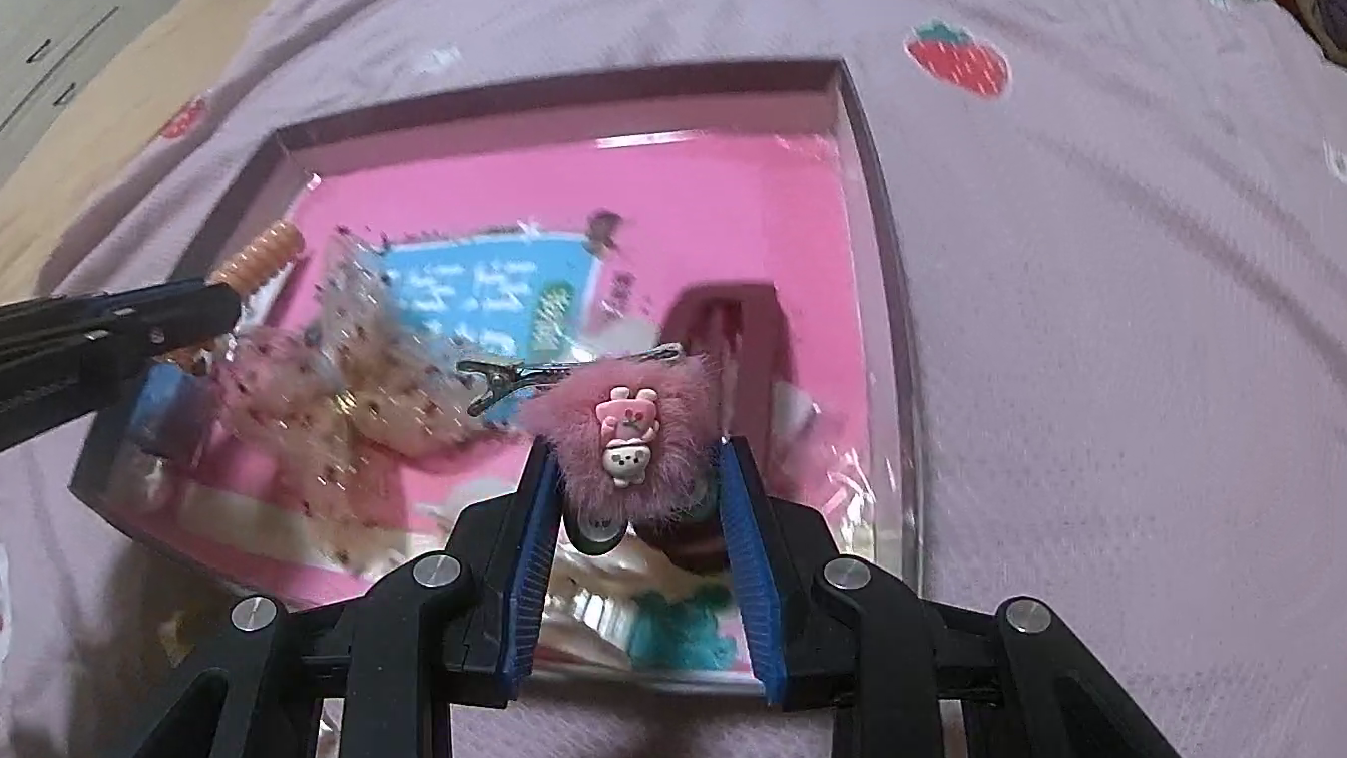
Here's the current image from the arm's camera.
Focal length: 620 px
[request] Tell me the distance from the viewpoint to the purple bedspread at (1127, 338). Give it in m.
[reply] about 0.165 m
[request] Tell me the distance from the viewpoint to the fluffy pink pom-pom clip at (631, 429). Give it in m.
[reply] about 0.115 m
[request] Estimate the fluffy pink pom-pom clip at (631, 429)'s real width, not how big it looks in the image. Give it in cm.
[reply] about 3.2 cm
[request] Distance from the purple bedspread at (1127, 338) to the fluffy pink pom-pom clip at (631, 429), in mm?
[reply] about 179 mm
